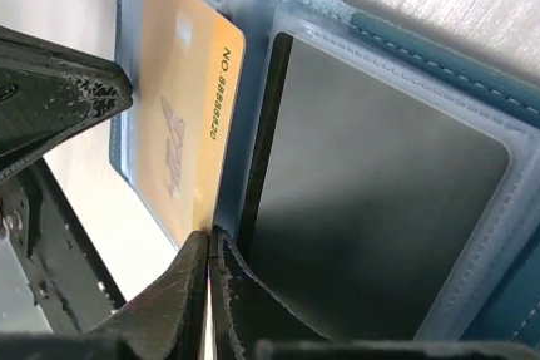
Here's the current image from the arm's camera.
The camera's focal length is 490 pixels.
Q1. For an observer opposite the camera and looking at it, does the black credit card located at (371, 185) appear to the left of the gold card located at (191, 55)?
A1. Yes.

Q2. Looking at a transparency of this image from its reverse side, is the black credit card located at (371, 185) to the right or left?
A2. Left.

